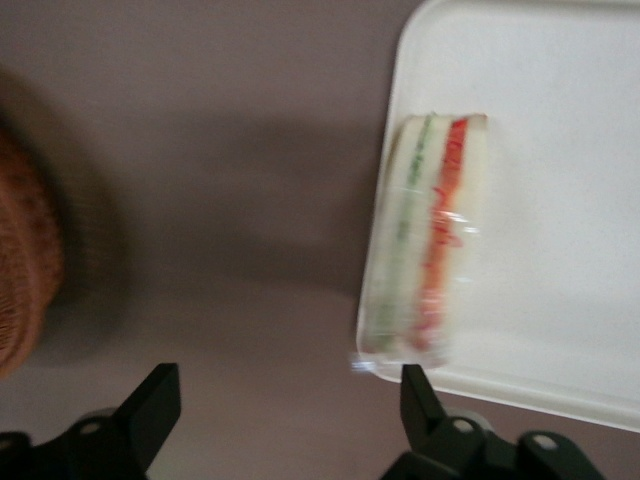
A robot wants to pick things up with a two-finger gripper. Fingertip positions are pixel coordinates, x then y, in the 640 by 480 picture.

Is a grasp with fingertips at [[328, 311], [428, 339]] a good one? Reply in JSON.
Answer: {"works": false, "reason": "finger_hits_object"}

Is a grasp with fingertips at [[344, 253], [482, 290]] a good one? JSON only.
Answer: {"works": true}

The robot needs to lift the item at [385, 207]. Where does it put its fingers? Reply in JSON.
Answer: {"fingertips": [[357, 246], [480, 269]]}

